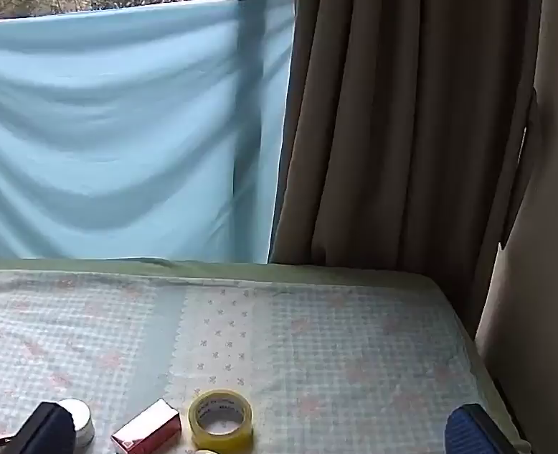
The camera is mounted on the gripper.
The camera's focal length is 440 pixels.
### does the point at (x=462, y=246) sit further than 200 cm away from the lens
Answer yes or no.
No.

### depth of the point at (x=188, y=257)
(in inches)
51.1 in.

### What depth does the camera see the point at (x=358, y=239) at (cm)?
108.6 cm.

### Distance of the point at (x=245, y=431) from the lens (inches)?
23.2 in.

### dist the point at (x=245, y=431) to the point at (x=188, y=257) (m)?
0.770 m.

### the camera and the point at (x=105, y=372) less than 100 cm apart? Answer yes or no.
Yes.

